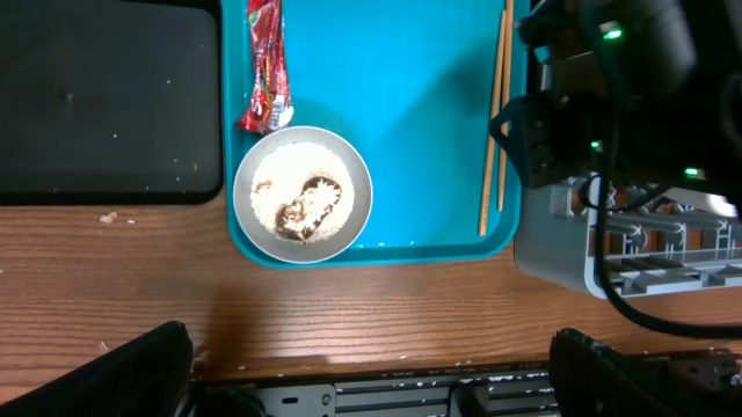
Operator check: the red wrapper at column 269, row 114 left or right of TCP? Left, that's it.
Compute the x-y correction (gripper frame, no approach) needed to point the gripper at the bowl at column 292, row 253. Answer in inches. Move the gripper 2.8in left and 4.5in down.
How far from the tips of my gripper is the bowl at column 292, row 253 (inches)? Around 10.1in, I'd say.
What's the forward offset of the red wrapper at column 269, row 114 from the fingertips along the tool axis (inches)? Around 9.9in forward.
